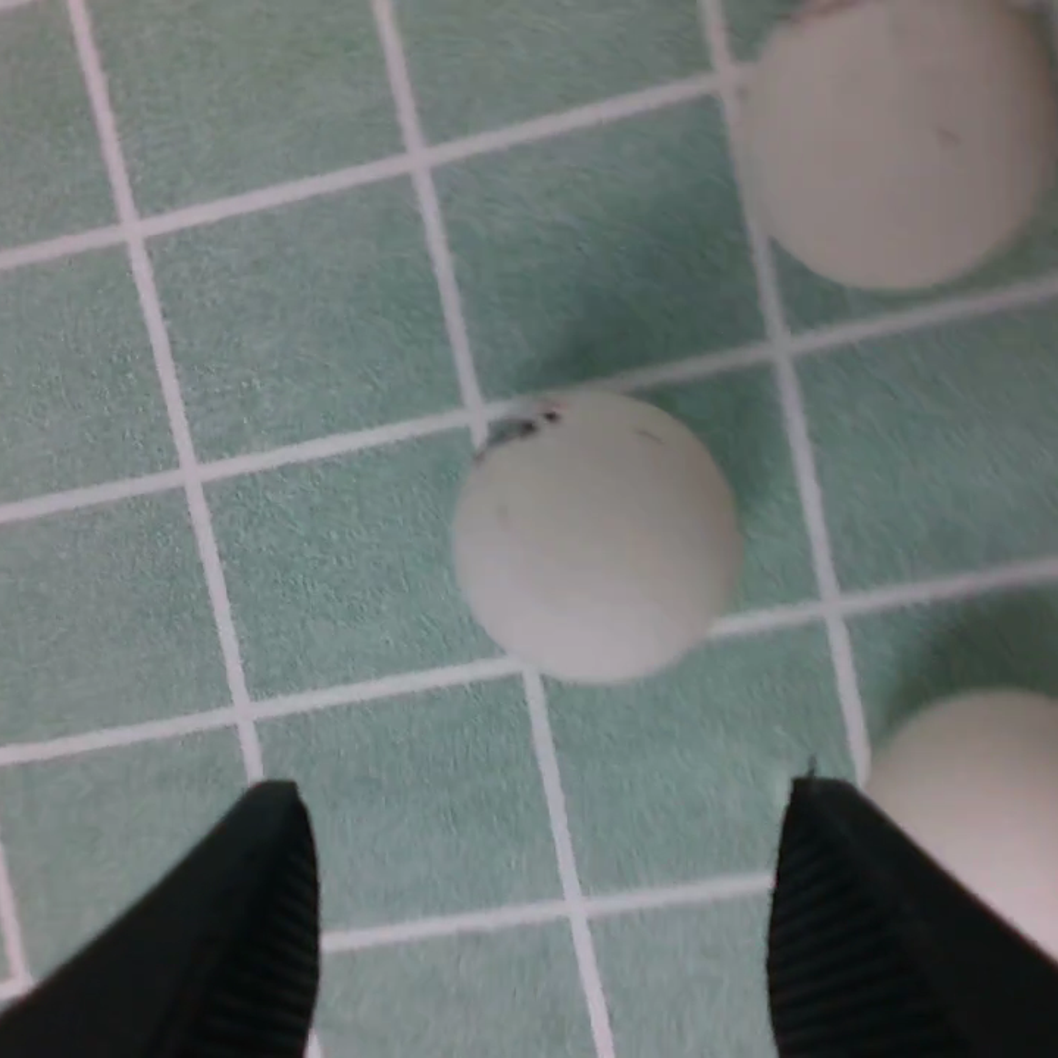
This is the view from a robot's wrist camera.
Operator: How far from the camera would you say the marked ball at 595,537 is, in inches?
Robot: About 7.0 in.
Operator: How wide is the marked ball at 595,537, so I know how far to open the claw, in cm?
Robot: My estimate is 4.0 cm.
